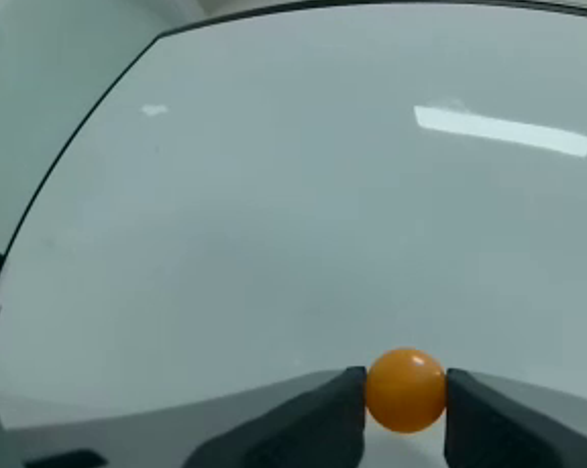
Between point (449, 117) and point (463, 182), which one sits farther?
point (449, 117)

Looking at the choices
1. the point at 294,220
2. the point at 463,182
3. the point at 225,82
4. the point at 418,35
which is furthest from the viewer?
the point at 225,82

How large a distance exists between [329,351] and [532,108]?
0.200 m

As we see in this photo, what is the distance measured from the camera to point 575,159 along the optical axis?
0.406 ft

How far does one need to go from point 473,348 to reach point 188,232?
223 mm

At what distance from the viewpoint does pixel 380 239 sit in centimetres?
17.1

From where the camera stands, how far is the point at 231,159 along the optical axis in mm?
274

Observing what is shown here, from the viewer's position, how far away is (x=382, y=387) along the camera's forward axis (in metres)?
0.103

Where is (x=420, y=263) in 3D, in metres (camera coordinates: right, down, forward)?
(0.066, 0.016, 0.152)

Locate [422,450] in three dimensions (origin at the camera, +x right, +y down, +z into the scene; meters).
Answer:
(0.051, 0.101, 0.116)

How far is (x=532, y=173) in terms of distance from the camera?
0.136m

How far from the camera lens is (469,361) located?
0.396ft

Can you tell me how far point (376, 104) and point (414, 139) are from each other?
51 mm

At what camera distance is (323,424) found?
84 millimetres

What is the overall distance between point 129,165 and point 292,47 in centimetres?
23.9

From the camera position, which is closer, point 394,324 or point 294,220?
point 394,324

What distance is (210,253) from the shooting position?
236mm

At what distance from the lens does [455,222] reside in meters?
0.151

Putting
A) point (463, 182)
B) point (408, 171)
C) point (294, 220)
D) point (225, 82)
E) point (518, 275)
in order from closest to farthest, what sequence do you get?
point (518, 275), point (463, 182), point (408, 171), point (294, 220), point (225, 82)

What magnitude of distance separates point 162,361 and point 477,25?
377 mm

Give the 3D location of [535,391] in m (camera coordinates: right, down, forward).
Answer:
(0.100, 0.074, 0.099)

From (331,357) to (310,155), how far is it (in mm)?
142

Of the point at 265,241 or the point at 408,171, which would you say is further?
the point at 265,241
